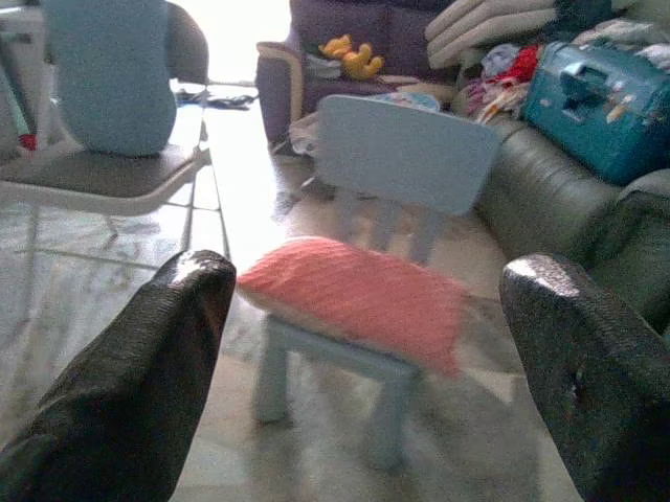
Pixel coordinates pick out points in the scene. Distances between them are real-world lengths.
The spot at 349,314 from the spot at 645,205, distance? Tell me briefly. The distance is about 25.7 inches.
The spot at 80,71 nearer to the lens than the spot at 621,311? No.
How far is the spot at 621,311 from the spot at 119,244? Tell me briefly. Looks like 56.2 inches.
what depth is the spot at 119,244 at
Tell me briefly. I'd estimate 51.5 inches.
Which sits further from the lens, the spot at 89,322 or the spot at 349,314? Tell me briefly. Probably the spot at 89,322.
distance camera the spot at 170,173
Tell me briefly. Looks like 37.3 inches.
